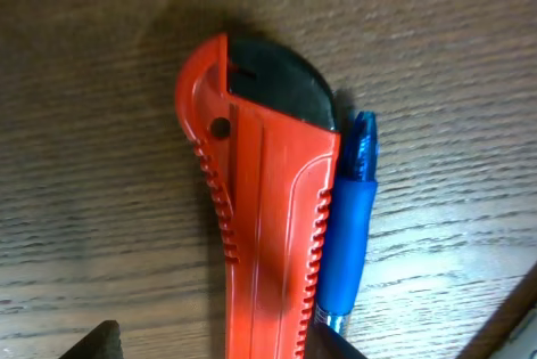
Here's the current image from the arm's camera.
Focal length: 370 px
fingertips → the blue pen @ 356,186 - 5.4 centimetres
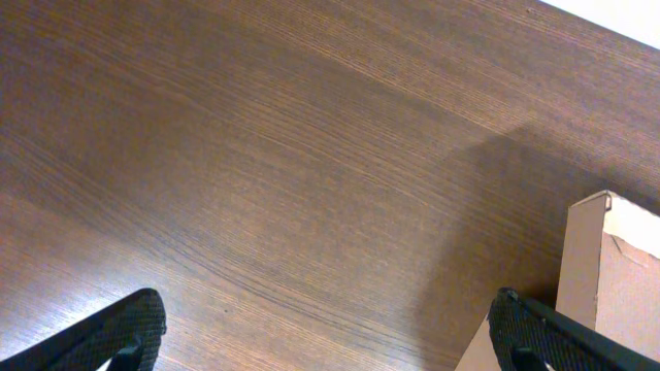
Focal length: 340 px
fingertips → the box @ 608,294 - 31.8 centimetres
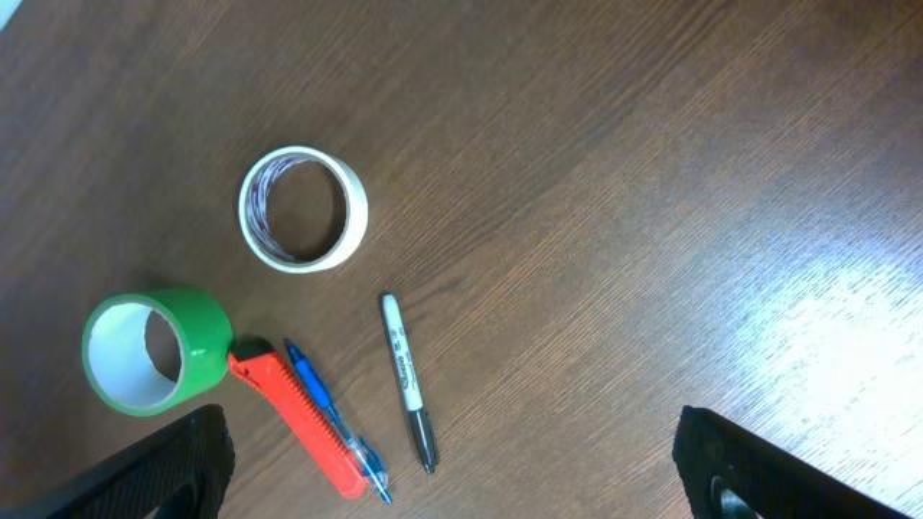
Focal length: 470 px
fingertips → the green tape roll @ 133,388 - 36.8 centimetres
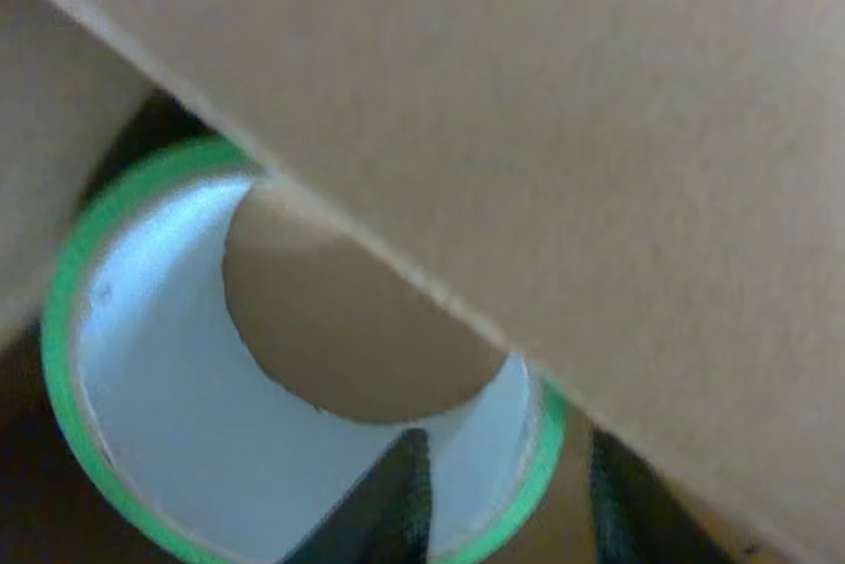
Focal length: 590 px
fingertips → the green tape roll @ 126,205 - 7.7 centimetres
